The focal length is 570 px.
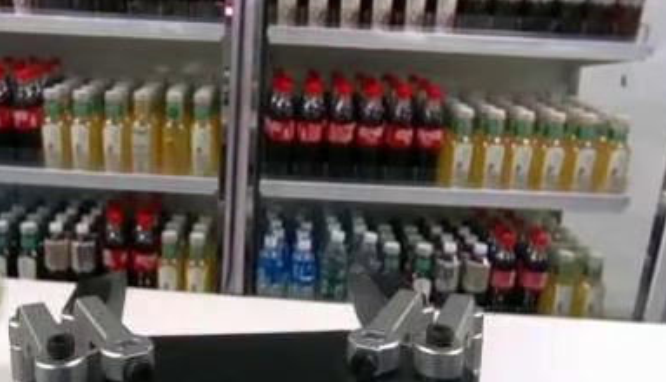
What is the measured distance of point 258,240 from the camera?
1.401 m

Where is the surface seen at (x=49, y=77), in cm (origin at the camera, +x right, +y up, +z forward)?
(-73.4, 29.6, 138.5)

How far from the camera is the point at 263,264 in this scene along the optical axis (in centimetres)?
140.6

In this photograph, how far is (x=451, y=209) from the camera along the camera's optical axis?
166.2cm

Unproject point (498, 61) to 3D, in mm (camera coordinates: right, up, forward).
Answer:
(464, 372, 1715)

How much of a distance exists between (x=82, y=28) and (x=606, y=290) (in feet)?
4.656

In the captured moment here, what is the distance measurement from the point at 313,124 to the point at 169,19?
0.429 m

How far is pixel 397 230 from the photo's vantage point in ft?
5.240

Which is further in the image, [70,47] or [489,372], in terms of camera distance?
[70,47]

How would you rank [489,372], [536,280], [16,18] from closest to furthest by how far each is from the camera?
[489,372] < [16,18] < [536,280]

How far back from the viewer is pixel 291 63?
1.616 meters

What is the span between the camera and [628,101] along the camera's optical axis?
1.523 m

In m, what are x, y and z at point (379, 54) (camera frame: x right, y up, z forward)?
(0.125, 0.386, 1.648)

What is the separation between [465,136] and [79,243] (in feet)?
3.221

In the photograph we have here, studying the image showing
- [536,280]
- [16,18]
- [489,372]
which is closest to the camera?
[489,372]

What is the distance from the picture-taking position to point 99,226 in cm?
142.5

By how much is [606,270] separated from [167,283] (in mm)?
1110

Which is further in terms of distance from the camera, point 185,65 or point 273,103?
point 185,65

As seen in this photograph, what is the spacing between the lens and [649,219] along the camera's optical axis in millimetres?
1424

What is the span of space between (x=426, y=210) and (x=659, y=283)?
0.577 metres

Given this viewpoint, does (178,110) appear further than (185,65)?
No

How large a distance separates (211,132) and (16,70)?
20.86 inches

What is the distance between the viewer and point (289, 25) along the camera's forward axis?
4.407 feet
